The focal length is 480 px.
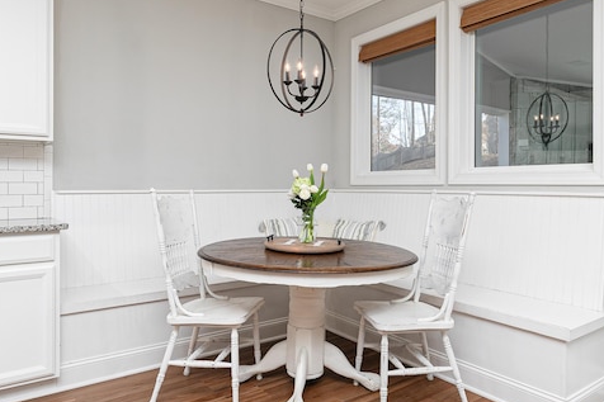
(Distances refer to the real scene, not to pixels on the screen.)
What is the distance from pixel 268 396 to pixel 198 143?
1947 mm

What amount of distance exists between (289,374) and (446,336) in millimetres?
868

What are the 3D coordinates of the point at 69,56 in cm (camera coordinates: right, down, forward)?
(-153, -95, 316)

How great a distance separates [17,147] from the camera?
3001 mm

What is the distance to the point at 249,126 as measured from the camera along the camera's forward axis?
13.0 ft

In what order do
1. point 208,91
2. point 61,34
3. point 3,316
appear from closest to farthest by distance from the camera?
point 3,316 → point 61,34 → point 208,91

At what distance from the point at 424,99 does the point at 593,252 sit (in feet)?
5.64

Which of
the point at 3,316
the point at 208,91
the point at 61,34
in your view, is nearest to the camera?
the point at 3,316

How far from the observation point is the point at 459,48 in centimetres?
330

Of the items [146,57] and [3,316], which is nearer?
[3,316]

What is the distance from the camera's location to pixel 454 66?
3.32 m

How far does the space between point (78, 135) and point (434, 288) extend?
2467 mm

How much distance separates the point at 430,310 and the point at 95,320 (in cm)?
191

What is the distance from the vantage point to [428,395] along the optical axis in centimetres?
262

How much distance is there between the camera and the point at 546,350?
2.32m

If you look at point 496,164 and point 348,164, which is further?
point 348,164

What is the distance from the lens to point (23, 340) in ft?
8.36

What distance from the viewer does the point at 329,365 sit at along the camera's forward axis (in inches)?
106

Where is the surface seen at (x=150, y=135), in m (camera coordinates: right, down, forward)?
(-1.10, -0.48, 3.49)

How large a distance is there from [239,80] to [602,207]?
8.92 feet

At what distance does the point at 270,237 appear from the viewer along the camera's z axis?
284 centimetres

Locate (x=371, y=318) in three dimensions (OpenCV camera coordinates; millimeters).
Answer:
(353, 598, 2456)

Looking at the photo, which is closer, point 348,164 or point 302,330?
point 302,330
